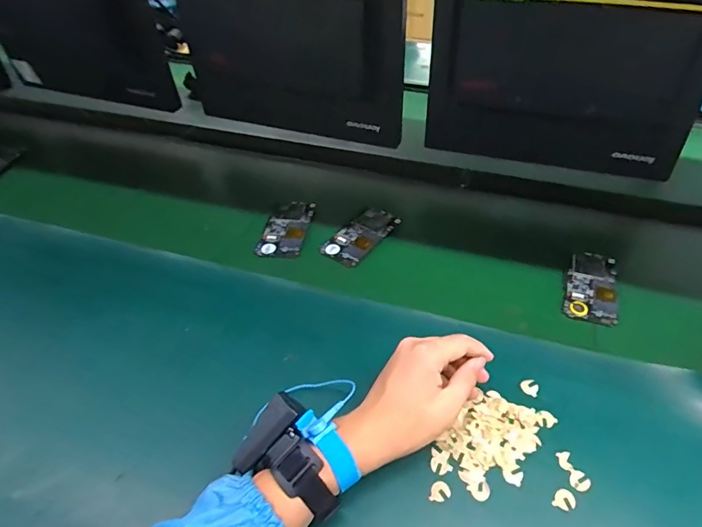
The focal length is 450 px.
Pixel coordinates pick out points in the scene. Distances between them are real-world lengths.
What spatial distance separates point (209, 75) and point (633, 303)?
2.547 feet

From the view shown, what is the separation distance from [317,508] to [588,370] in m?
0.317

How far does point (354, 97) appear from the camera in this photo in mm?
704

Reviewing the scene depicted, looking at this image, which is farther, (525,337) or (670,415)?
(525,337)

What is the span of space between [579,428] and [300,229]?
466mm

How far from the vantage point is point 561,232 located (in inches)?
36.67

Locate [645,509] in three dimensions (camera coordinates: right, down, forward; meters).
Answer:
(0.261, 0.218, 0.375)

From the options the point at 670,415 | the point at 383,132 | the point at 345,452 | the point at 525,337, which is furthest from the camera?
the point at 383,132

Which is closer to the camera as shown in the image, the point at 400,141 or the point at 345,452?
the point at 345,452

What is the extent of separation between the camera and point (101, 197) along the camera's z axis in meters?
1.103

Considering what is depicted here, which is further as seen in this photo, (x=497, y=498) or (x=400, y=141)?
(x=400, y=141)

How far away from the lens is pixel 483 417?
444mm

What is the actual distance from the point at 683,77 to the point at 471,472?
21.65 inches

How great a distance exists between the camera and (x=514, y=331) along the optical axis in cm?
52.0

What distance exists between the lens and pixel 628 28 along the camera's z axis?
21.22 inches

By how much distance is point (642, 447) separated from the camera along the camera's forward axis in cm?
40.9

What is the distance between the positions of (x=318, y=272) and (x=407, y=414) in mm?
304

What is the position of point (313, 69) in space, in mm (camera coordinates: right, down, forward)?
(-56, -299, 706)

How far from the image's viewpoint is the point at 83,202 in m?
1.021

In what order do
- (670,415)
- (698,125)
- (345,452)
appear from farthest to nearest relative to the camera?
1. (698,125)
2. (670,415)
3. (345,452)

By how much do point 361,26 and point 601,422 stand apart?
57.3 cm

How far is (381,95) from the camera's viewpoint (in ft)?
2.291

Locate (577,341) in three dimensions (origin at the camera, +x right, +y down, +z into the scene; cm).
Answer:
(26.6, 9.2, 50.5)
